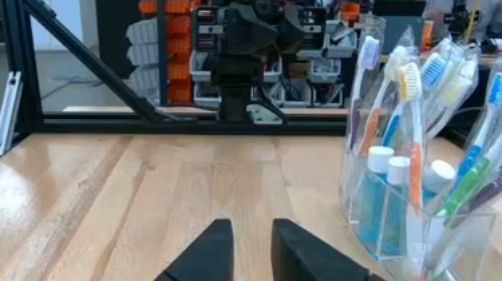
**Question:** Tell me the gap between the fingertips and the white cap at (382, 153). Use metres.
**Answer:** 0.326 metres

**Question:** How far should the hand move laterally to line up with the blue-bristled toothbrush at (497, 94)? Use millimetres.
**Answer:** right by 223 millimetres

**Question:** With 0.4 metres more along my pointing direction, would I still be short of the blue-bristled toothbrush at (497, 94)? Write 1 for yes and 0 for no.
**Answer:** 0

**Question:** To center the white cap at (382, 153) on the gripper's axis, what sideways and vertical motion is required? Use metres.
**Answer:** right by 0.148 metres, then down by 0.077 metres

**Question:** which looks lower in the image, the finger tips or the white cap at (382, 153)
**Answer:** the finger tips

